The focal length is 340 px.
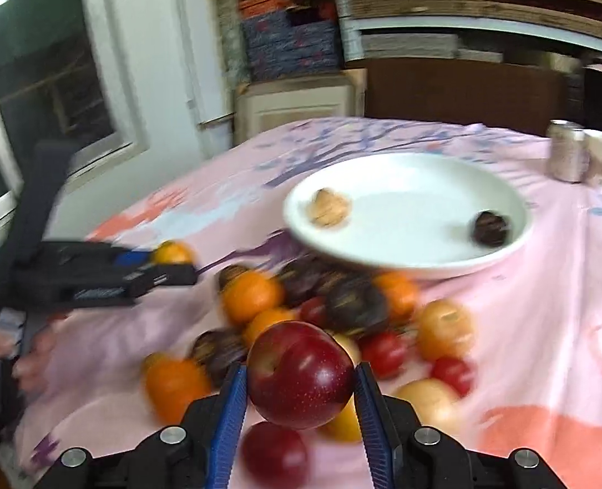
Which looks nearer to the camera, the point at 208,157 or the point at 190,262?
the point at 190,262

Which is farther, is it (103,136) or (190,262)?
(103,136)

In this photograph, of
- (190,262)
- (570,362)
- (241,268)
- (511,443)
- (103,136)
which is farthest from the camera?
(103,136)

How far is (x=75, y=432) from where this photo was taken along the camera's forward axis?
0.548 ft

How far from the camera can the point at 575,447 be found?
0.120 metres

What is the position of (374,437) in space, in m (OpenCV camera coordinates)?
(0.019, 0.049, 0.077)

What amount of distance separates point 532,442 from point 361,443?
10.1 centimetres

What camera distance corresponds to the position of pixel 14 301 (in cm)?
15.2

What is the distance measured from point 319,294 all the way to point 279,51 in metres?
1.626

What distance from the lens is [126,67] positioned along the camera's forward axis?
1182 millimetres

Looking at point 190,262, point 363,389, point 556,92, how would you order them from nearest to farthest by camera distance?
point 363,389 → point 190,262 → point 556,92

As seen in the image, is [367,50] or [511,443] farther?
[367,50]

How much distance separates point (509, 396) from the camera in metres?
0.164

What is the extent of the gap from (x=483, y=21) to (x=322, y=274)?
126.2 centimetres

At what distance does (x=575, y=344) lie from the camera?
18.0 cm

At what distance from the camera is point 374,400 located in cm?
8.6

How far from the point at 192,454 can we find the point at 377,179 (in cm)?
41.3

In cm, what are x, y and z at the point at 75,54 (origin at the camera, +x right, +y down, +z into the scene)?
(-95.0, -85.1, 105.7)

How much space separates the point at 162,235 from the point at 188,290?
13.7 centimetres

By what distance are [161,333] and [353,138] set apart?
539 mm

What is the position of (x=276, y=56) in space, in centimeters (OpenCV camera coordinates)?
(-12.2, -96.0, 154.6)

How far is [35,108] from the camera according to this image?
40.74 inches

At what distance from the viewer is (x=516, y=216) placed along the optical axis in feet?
0.977
